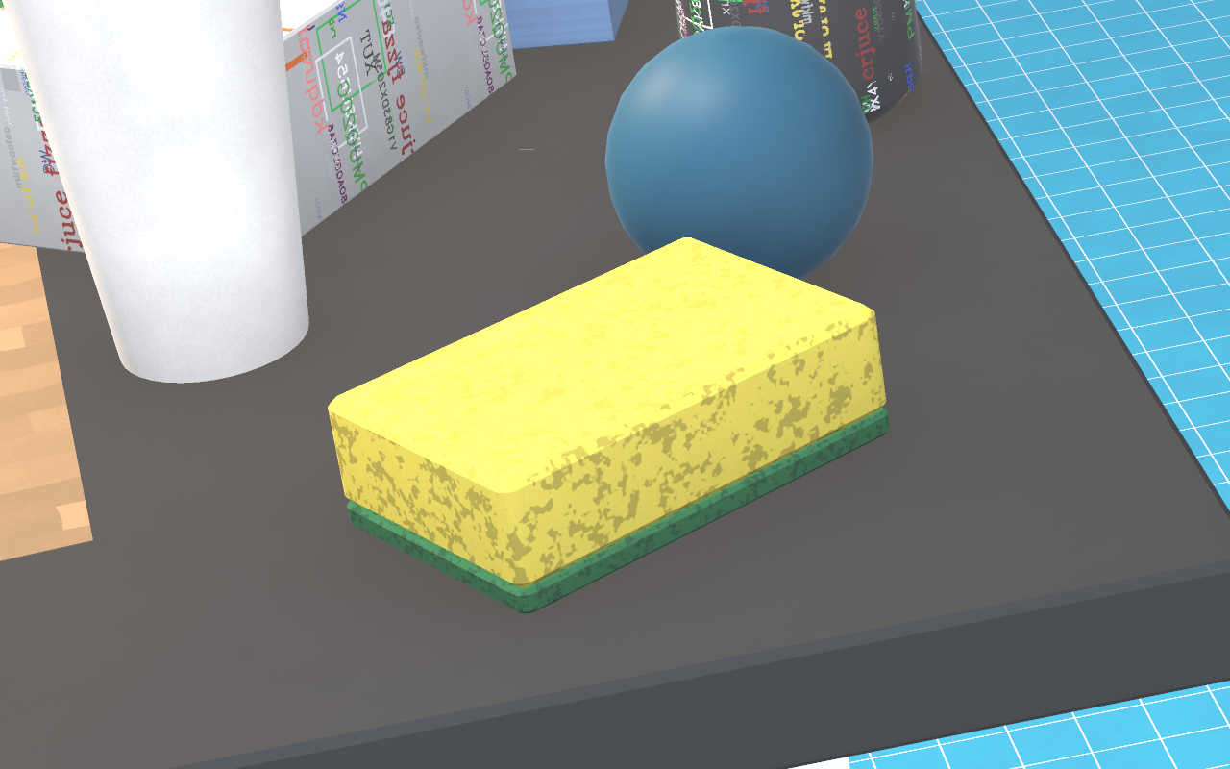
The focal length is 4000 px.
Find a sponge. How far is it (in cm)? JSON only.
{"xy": [608, 421], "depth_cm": 87.8}
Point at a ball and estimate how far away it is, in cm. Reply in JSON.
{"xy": [741, 150], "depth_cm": 96.3}
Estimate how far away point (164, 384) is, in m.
1.006
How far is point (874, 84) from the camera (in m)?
1.081
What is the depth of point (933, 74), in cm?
111.7
